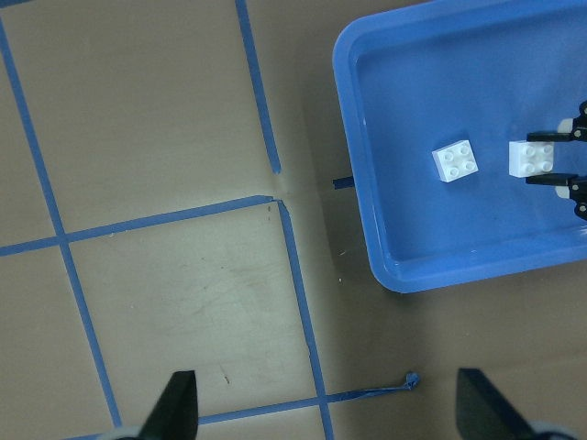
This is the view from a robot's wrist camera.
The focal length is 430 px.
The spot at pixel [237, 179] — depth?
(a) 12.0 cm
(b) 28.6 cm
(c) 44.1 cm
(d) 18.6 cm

(c)

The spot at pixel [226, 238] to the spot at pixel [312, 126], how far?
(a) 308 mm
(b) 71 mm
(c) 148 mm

(c)

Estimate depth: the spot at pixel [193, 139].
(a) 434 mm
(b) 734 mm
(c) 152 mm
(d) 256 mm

(a)

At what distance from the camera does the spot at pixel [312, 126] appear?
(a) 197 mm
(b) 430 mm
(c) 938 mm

(b)

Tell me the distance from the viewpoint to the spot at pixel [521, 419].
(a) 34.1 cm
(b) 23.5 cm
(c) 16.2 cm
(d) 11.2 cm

(d)

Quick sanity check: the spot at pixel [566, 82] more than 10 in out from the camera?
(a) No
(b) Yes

(b)

